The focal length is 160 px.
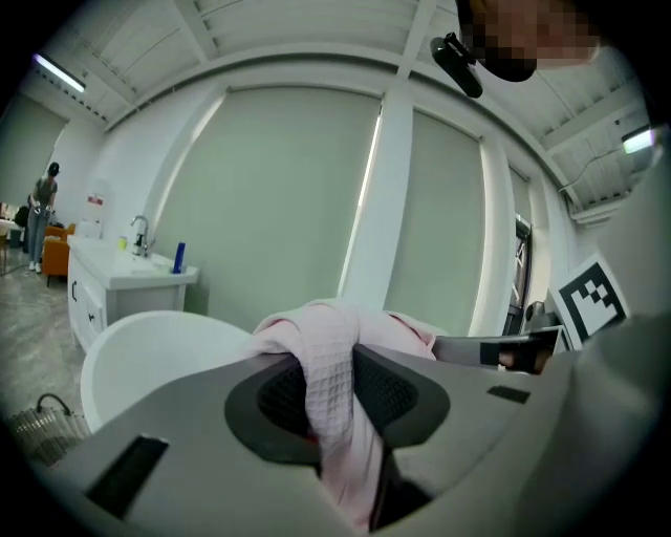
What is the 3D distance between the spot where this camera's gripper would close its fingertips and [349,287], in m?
0.649

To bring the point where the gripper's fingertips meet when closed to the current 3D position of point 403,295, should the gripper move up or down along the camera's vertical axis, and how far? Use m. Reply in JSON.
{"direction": "down", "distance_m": 0.110}

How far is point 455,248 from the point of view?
934 mm

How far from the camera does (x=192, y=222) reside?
874mm

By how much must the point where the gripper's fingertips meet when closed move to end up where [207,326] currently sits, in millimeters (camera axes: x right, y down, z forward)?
(-607, 220, 489)

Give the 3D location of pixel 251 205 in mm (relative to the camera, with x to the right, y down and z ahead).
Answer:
(-529, -398, 891)

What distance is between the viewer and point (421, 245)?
92.6 centimetres

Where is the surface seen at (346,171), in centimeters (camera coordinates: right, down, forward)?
(7.0, -61.8, 92.0)

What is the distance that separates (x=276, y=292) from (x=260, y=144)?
1.051 meters

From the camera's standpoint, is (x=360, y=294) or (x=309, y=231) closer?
(x=360, y=294)

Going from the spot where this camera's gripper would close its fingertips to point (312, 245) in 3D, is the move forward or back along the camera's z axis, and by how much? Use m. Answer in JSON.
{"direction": "forward", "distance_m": 0.786}

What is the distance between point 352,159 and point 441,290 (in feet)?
3.396

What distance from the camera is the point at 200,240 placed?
871 millimetres

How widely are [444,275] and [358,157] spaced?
96.2cm

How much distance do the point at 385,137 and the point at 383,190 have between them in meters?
0.401

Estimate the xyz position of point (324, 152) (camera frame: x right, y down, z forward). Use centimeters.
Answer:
(-7.3, -77.1, 92.0)

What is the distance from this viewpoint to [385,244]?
773 millimetres

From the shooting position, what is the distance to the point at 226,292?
0.864 metres

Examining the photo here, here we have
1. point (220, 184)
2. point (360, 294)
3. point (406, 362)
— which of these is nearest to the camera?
point (406, 362)

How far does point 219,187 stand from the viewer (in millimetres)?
889

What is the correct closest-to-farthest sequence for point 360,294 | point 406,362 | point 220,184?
point 406,362, point 360,294, point 220,184

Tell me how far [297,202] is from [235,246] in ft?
1.529

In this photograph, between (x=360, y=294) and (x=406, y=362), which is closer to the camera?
(x=406, y=362)

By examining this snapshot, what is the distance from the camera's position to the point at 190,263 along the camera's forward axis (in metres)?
0.861

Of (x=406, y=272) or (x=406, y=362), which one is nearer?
(x=406, y=362)

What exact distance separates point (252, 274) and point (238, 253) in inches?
6.29

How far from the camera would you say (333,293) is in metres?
0.889
